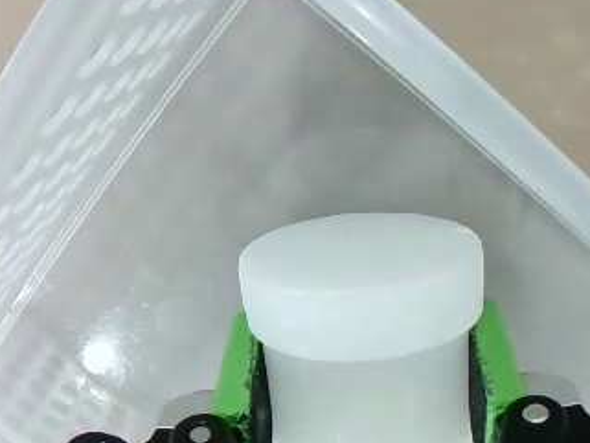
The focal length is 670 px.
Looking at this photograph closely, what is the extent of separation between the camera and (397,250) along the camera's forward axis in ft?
0.435

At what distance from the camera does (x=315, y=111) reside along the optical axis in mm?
158

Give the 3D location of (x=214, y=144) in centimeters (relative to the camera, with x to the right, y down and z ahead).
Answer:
(-2.0, -1.9, 16.3)

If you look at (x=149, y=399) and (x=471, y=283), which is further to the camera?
(x=149, y=399)

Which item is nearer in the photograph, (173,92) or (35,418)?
(173,92)

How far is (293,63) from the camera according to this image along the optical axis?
0.153m

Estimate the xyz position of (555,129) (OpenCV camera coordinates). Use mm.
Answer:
(65, -22, 157)

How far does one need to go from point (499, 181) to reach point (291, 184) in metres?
0.053

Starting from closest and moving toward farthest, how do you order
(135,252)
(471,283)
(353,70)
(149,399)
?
(471,283), (353,70), (135,252), (149,399)

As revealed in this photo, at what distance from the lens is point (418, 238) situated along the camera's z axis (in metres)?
0.136

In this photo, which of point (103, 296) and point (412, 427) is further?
point (103, 296)

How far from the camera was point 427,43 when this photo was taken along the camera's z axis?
77mm

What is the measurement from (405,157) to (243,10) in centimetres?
5.3

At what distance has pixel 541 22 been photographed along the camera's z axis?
145 millimetres

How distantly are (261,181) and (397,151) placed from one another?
0.035 meters

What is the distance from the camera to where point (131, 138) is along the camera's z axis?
0.162 meters

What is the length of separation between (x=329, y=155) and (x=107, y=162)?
0.184ft

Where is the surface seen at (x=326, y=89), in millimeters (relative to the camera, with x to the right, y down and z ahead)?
(7, -31, 156)

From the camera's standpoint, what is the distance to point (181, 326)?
0.188 m

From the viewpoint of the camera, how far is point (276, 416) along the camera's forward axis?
0.138m

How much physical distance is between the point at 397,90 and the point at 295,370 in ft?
0.229

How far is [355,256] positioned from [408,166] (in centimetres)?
4.0

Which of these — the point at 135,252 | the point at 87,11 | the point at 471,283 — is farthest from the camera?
the point at 135,252
